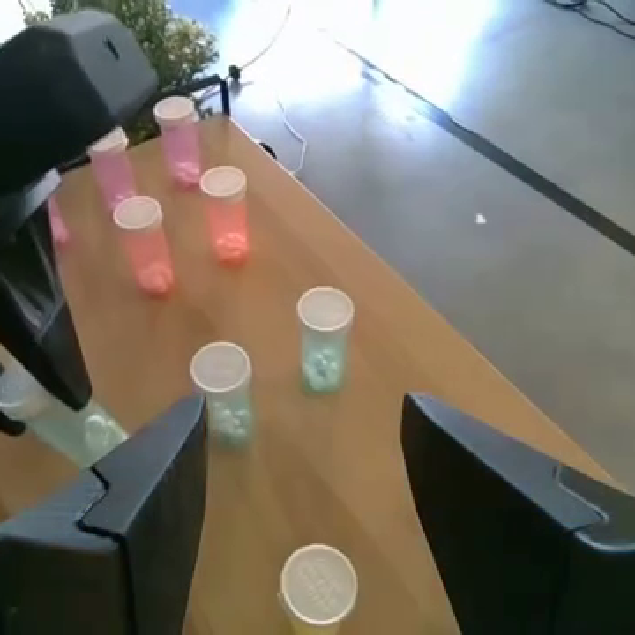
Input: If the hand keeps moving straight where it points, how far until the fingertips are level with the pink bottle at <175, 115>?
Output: 12.0 inches
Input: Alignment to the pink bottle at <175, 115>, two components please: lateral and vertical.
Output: 2.6 inches to the left and 1.9 inches up
